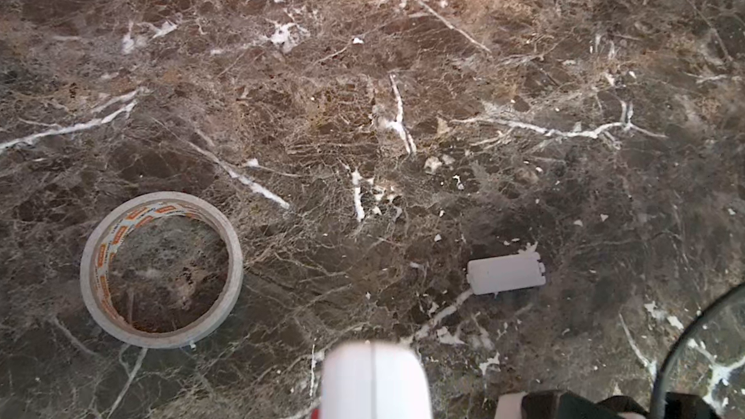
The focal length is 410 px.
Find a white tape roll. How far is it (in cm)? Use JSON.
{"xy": [156, 205], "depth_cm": 26.7}
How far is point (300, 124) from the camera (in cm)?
32.6
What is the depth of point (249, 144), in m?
0.312
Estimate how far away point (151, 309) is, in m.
0.265
